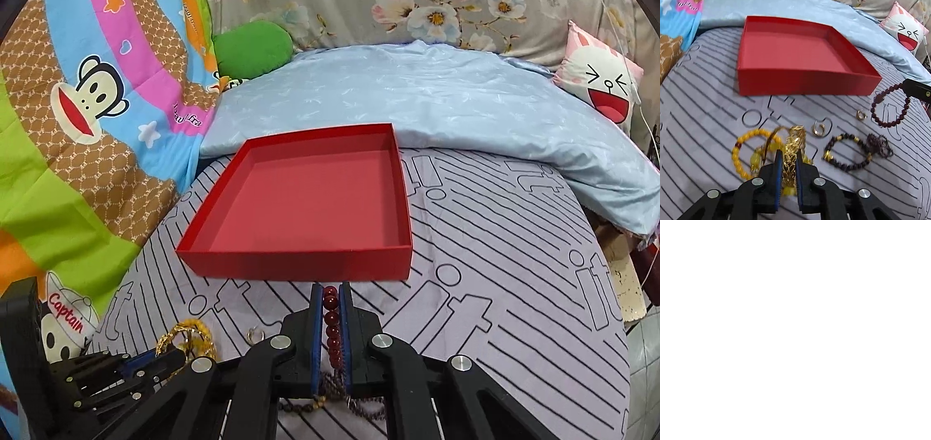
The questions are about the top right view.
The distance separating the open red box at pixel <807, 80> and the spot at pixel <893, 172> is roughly 196 mm.
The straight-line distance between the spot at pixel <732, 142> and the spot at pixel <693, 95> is 101 mm.
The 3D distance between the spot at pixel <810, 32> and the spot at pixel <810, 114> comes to 281 mm.
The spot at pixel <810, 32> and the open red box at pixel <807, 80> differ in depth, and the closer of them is the open red box at pixel <807, 80>.
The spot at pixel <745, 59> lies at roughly 250 mm from the camera.
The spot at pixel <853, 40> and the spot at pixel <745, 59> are 343 mm apart.
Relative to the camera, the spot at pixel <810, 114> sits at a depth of 205 mm.
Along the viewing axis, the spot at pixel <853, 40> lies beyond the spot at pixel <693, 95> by 228 mm.
